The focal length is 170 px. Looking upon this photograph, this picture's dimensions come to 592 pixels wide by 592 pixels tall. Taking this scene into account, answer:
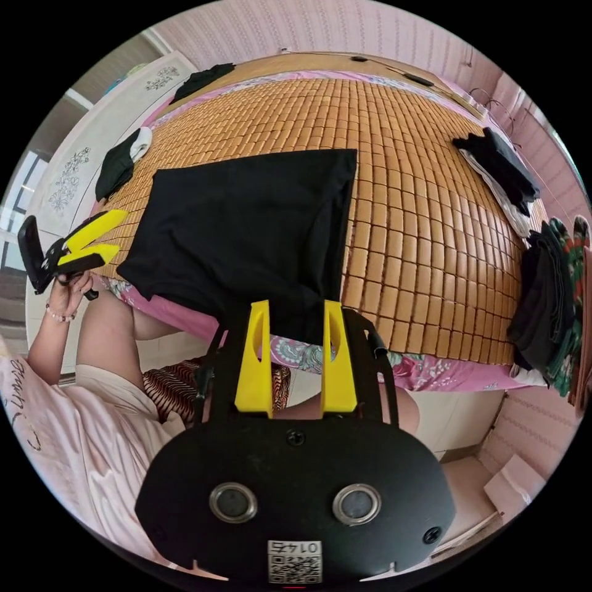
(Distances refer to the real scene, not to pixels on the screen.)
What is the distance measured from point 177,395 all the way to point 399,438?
37.7 centimetres

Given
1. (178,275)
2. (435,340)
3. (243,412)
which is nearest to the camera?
(243,412)

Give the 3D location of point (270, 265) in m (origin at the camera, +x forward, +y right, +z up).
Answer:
(0.196, -0.032, 0.044)

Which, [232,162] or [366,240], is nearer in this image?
[366,240]

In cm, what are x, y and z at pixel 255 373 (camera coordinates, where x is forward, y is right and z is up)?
(7.0, -1.8, -3.0)

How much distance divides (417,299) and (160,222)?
42.8 centimetres

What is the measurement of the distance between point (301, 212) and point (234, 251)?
0.318 feet

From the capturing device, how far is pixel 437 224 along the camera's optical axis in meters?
0.176

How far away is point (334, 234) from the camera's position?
0.617ft

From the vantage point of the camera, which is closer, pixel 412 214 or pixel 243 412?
pixel 243 412

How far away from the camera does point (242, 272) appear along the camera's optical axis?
20.1 centimetres

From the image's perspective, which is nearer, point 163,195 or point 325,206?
point 325,206

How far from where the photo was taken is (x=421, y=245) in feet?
0.585

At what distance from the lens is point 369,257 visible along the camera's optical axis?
0.190 metres

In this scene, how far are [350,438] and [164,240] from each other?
34.3 cm

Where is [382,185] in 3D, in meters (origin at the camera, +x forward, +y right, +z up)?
(0.193, 0.119, 0.166)

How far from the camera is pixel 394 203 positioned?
0.188 metres

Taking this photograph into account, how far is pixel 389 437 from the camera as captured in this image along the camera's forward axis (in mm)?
41

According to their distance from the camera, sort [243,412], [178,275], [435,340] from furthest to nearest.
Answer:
[178,275] → [435,340] → [243,412]

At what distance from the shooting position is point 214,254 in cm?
21.2

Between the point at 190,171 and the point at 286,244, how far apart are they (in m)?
0.286

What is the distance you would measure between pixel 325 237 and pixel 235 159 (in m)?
0.235

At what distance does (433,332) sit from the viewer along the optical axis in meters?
0.169
